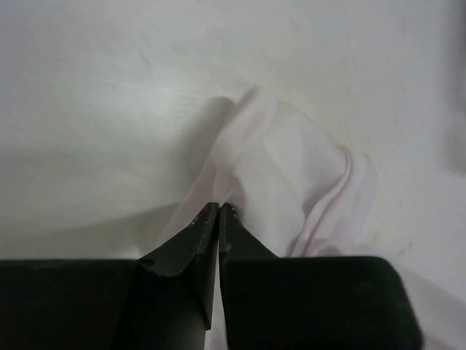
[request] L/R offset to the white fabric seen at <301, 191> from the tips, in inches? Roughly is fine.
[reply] 2 in right.
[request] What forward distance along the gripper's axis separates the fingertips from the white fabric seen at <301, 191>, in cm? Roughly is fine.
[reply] 4 cm.
